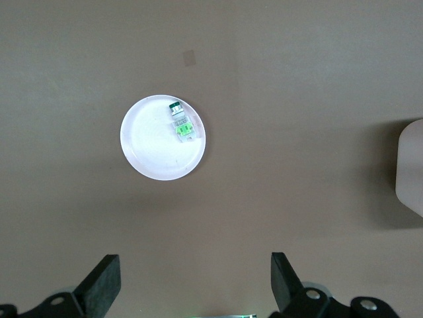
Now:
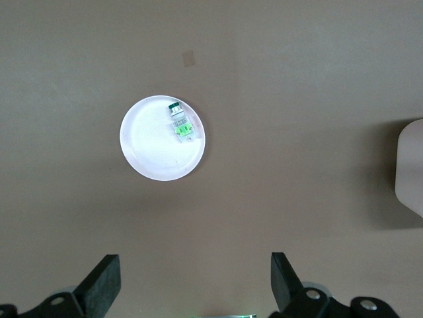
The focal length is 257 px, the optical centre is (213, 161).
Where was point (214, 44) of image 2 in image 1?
[215, 44]
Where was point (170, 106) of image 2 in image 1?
[170, 106]
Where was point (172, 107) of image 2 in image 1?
[172, 107]
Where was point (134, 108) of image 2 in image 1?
[134, 108]
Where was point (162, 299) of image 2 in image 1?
[162, 299]
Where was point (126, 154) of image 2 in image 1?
[126, 154]
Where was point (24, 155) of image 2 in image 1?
[23, 154]
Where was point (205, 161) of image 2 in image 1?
[206, 160]
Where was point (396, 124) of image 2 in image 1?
[397, 124]
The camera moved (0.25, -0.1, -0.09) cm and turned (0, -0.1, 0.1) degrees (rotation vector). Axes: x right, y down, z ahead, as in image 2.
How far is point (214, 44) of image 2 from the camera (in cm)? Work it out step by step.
Same point in image 1: (215, 44)
Lens distortion: small
Without the rotation = (215, 44) rotated by (0, 0.1, -0.1) degrees = (215, 44)
Parallax in x = 215 - 214 = 1 px, too small to triangulate
Depth by eye ≈ 52.7 cm
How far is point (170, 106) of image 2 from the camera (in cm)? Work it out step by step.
Same point in image 1: (170, 106)
Lens distortion: small
Without the rotation = (170, 106) rotated by (0, 0.1, -0.1) degrees = (170, 106)
Parallax in x = 170 - 170 = 0 px, too small to triangulate
Depth by eye ≈ 53.2 cm
